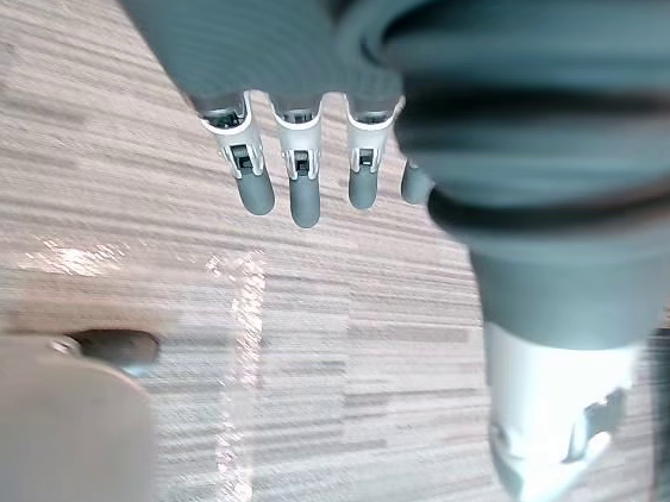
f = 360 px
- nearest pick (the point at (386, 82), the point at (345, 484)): the point at (386, 82)
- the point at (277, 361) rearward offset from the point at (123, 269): 84 mm
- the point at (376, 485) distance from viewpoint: 635 mm
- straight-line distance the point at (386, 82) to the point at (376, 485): 724 mm
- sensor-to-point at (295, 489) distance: 566 mm
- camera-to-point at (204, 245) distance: 555 mm
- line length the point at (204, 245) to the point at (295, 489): 417 mm
